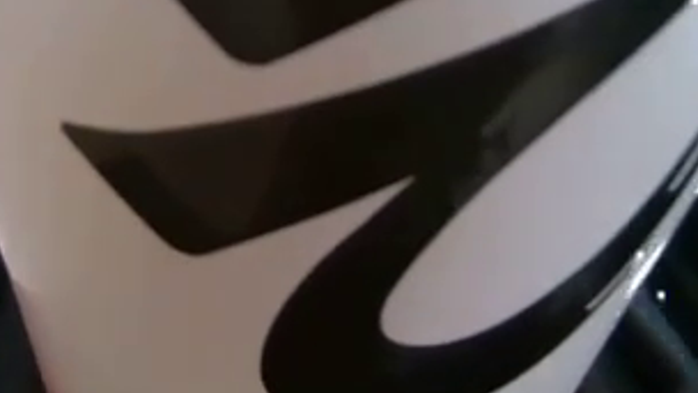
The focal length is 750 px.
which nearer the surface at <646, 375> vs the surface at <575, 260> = the surface at <575, 260>
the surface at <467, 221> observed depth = 0.056 m
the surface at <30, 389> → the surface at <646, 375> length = 0.069 m
